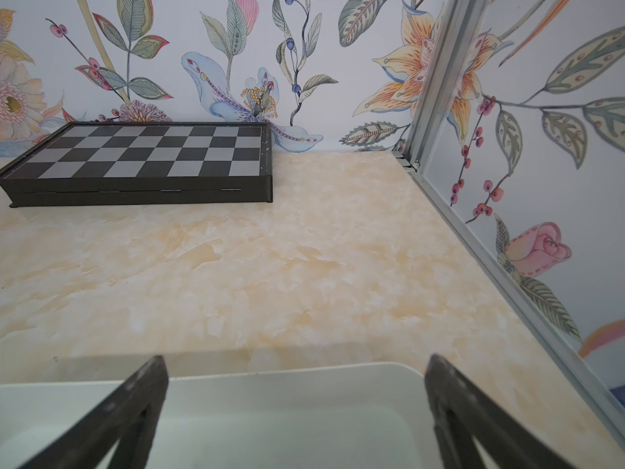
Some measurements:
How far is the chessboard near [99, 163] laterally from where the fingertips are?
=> left 0.25 meters
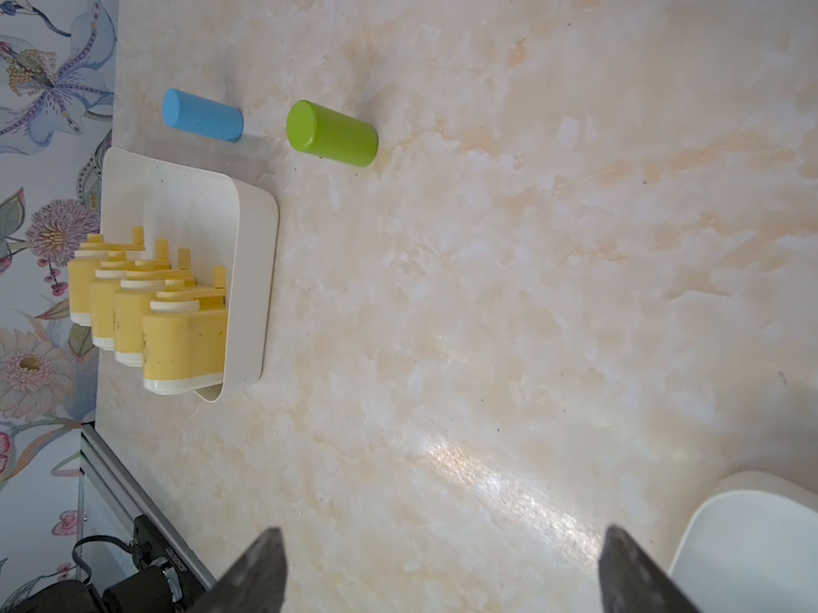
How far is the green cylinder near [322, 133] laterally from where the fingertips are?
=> left 0.08 meters
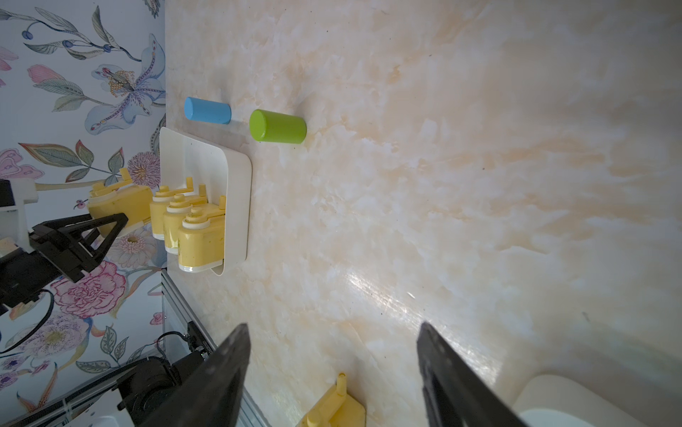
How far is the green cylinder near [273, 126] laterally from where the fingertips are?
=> left 0.06 meters
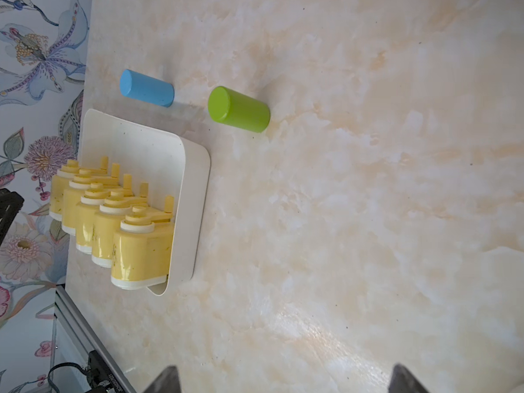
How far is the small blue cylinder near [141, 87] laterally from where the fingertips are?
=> left 0.18 meters
